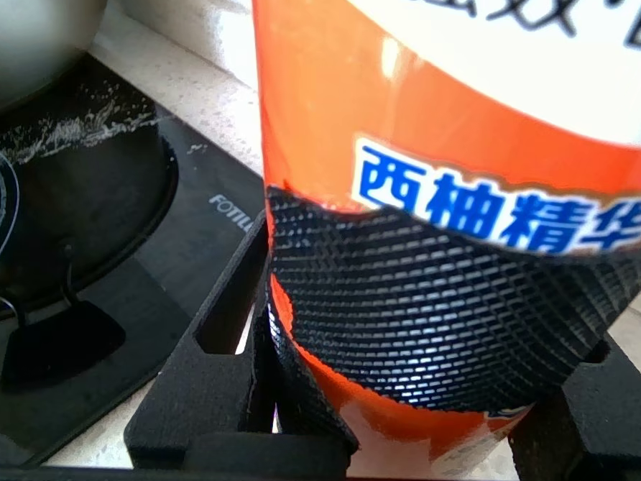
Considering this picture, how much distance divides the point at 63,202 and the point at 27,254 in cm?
3.0

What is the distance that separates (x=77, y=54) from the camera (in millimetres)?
273

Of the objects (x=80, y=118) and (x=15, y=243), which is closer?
(x=15, y=243)

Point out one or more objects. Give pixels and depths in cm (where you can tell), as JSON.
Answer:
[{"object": "dish-soap bottle", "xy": [454, 118]}, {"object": "cooktop", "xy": [95, 262], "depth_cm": 18.5}]

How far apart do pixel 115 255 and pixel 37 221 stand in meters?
0.043

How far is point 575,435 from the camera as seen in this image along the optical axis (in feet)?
0.238

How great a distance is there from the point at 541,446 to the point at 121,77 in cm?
28.4

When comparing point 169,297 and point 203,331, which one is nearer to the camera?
point 203,331

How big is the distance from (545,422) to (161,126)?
224mm

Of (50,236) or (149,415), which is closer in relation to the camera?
(149,415)

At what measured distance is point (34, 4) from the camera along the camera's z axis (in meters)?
0.234

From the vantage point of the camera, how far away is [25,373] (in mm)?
155

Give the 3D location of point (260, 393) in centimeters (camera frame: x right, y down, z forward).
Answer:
(-1.1, 2.8, 8.6)

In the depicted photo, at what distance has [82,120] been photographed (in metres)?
0.250

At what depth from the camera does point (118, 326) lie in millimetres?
165

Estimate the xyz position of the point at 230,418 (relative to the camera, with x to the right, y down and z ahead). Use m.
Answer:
(-0.014, 0.029, 0.076)

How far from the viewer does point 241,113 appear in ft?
0.815

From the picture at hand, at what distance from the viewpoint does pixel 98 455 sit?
0.456 feet
